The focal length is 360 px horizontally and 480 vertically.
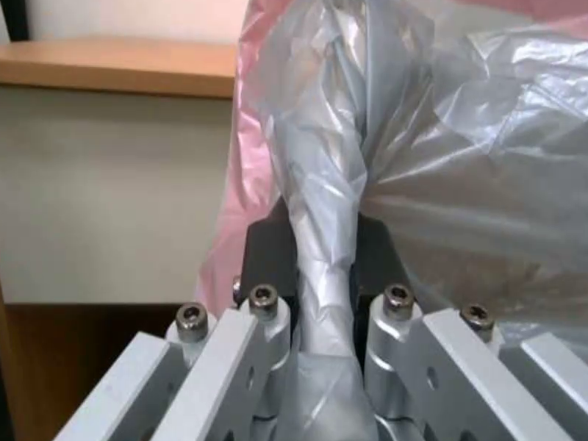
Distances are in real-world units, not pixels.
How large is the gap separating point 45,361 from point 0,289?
0.361 ft

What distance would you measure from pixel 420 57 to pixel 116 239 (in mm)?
271

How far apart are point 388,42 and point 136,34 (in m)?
0.552

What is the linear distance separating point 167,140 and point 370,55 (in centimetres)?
22.0

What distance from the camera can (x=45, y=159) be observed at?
0.267 metres

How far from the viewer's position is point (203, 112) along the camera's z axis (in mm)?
275

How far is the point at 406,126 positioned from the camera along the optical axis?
0.106 m

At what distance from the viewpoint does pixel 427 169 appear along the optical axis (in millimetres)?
110

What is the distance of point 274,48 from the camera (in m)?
0.105

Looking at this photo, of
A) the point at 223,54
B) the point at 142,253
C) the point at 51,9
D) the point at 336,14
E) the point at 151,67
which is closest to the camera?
the point at 336,14

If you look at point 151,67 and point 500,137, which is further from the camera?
point 151,67

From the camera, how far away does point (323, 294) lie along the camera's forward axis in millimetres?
90

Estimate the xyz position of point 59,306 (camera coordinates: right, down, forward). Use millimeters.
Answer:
(-208, 57, 308)

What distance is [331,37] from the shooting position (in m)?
0.095

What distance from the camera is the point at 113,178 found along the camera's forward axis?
0.920 ft

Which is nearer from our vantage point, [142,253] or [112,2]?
[142,253]

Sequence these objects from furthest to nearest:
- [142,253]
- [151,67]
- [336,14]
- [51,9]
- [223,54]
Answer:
[51,9], [223,54], [142,253], [151,67], [336,14]

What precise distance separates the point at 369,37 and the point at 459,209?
0.051m

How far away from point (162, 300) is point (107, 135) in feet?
0.386

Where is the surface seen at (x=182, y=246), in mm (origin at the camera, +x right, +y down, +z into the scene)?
(-96, 17, 307)

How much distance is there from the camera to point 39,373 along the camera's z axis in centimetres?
36.5

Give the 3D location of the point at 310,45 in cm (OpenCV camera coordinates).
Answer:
(0.4, -3.6, 9.7)

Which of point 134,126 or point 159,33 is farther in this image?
point 159,33
